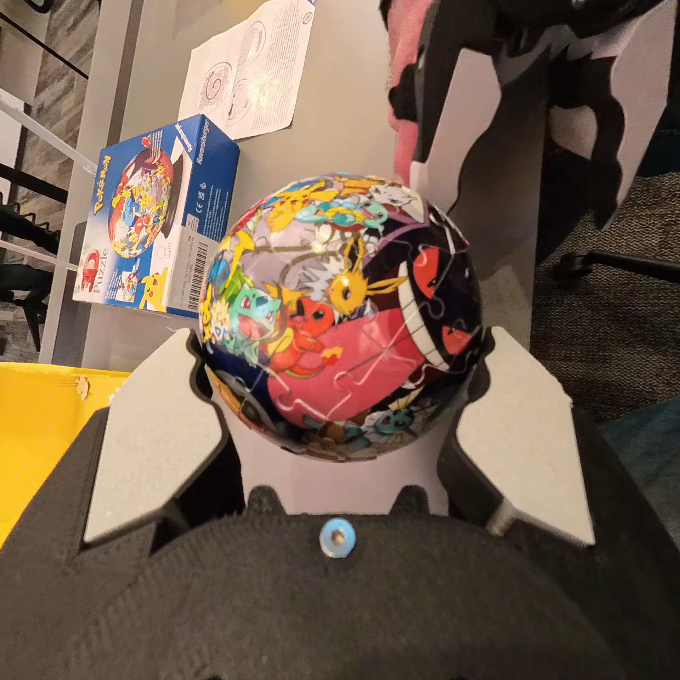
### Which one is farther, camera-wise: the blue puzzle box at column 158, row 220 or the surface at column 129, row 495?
Between the blue puzzle box at column 158, row 220 and the surface at column 129, row 495, the one lying at greater depth is the blue puzzle box at column 158, row 220.

